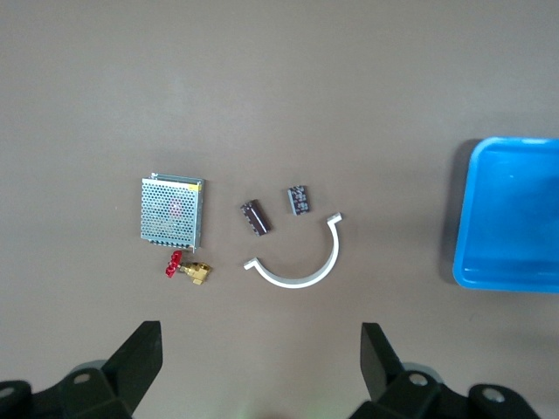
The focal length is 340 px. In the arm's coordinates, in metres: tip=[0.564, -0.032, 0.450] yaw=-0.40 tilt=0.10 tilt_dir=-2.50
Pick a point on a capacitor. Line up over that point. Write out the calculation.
Capacitor: pixel (255, 217)
Spot straight below the gripper: (289, 203)
Gap right in the picture ~ -0.060 m
Gap up in the picture ~ -0.022 m
Picture right, in the arm's axes = (cos(yaw), sin(yaw)) = (cos(-0.40), sin(-0.40)) = (0.921, -0.389)
Picture up, in the arm's axes = (-sin(yaw), cos(yaw)) = (0.389, 0.921)
Move = gap right * picture right + gap up * picture up = -0.060 * (0.921, -0.389) + (-0.022) * (0.389, 0.921) = (-0.064, 0.003) m
Target = tip + move = (0.564, -0.032) + (-0.064, 0.003) = (0.500, -0.029) m
Distance to move = sqrt((-0.064)**2 + 0.003**2) = 0.064 m
Lined up before moving (within 0.02 m)? 0.064 >= 0.02, so no
